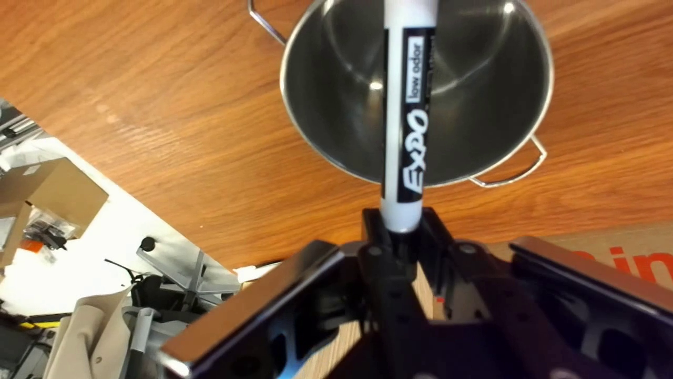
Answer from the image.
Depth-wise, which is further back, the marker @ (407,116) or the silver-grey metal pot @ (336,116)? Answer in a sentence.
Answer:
Measured from the camera, the farther of the marker @ (407,116) and the silver-grey metal pot @ (336,116) is the silver-grey metal pot.
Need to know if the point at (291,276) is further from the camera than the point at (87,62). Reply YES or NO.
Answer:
NO
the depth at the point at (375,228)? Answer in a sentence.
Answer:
The distance from the camera to the point at (375,228) is 0.152 meters.
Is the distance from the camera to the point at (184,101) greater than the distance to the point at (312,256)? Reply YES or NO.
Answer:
YES
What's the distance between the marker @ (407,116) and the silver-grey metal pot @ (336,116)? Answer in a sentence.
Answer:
The marker @ (407,116) and the silver-grey metal pot @ (336,116) sit about 0.072 meters from each other.
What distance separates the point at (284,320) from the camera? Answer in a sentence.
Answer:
From the viewpoint of this photo, the point at (284,320) is 0.113 meters away.
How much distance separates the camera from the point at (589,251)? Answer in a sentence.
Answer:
The camera depth at the point at (589,251) is 0.283 meters.
